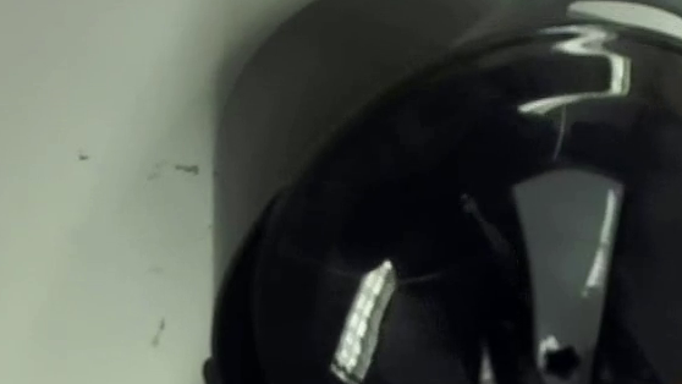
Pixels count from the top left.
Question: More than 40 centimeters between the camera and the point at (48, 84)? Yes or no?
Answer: no

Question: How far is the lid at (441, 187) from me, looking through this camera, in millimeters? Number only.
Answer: 161

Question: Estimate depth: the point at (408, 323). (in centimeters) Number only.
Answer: 17.0

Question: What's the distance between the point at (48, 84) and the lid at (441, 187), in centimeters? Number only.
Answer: 12.6

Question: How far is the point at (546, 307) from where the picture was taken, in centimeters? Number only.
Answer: 15.2

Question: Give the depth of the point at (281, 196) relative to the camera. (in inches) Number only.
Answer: 6.4

